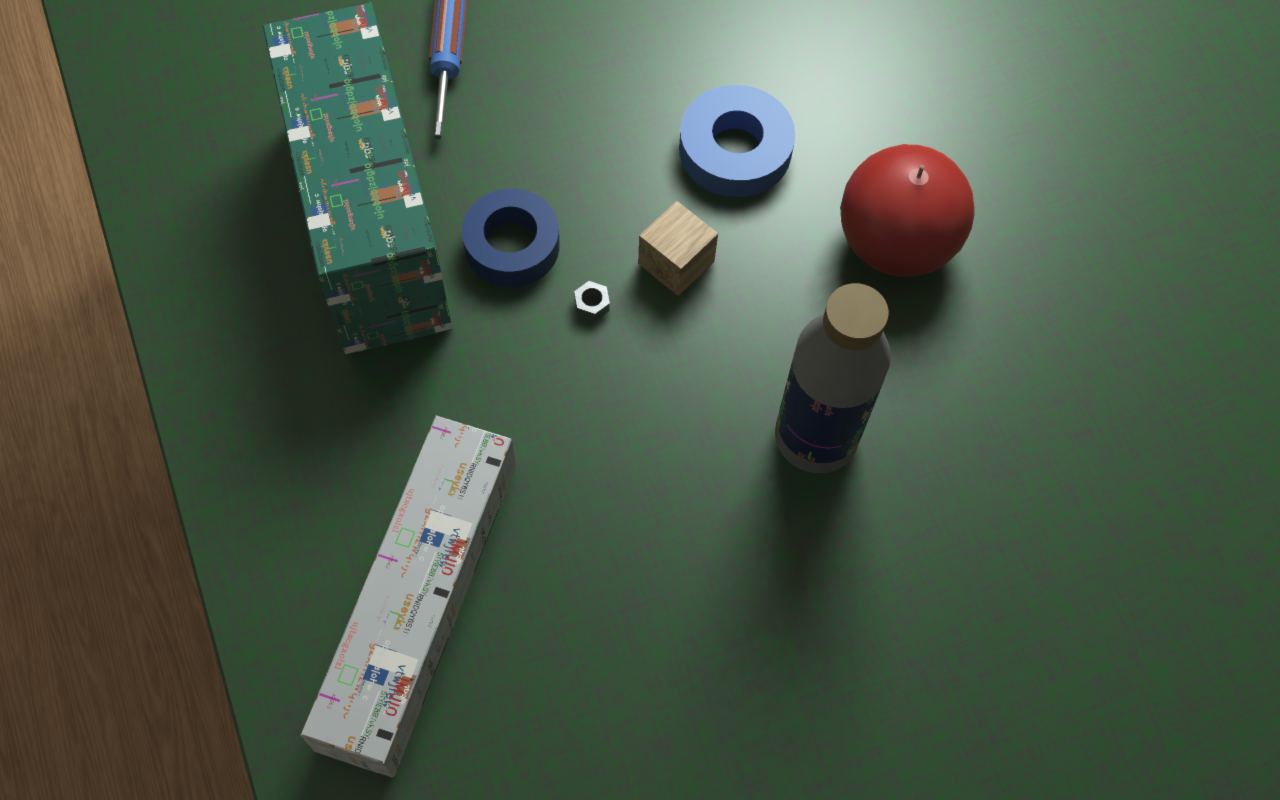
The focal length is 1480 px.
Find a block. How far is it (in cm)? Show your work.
Position in the image: (677, 248)
Endpoints: (651, 273), (703, 222)
Size in the image = sqrt((703 - 651)**2 + (273 - 222)**2) = 73 px
Physical size ~ 4.4 cm
Depth = focal length * physical size / size in the image = 1480 * 4.4 / 73 = 89.2 cm
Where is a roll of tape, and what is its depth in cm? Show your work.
Position in the image: (504, 213)
Endpoints: (511, 189), (511, 286)
Size in the image = 286 - 189 = 97 px
Physical size ~ 6.1 cm
Depth = focal length * physical size / size in the image = 1480 * 6.1 / 97 = 93.1 cm
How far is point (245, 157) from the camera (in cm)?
91.8
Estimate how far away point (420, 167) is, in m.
0.917
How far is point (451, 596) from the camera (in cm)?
76.5
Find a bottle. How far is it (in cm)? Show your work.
Position in the image: (834, 380)
Endpoints: (792, 361), (878, 394)
Size in the image = sqrt((878 - 792)**2 + (394 - 361)**2) = 92 px
Physical size ~ 4.7 cm
Depth = focal length * physical size / size in the image = 1480 * 4.7 / 92 = 75.6 cm
